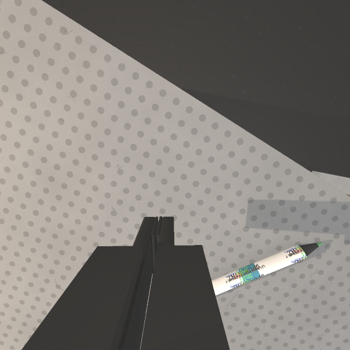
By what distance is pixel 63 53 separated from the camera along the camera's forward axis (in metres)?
0.12

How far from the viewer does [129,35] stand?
30.79 inches

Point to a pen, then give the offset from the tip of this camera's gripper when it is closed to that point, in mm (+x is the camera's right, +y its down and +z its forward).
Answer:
(263,267), offset (82, 40, 33)

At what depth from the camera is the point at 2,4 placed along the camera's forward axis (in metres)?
0.11

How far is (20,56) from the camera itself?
11.9 cm

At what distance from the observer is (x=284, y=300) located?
0.15 metres

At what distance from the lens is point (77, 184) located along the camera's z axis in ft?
0.45

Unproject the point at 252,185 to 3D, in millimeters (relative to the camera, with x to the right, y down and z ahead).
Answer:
(62, 8, 133)

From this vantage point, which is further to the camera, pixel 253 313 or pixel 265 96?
pixel 265 96

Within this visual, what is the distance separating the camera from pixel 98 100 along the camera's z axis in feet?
0.41

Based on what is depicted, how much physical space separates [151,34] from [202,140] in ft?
3.01

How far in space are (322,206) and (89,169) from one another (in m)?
0.19

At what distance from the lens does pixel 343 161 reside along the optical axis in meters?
0.87

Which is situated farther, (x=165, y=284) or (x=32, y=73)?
(x=32, y=73)

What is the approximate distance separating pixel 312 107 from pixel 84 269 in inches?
43.72

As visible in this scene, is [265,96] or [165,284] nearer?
[165,284]

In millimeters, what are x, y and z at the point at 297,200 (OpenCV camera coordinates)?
(100, 21, 135)

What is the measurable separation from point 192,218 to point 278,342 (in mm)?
153
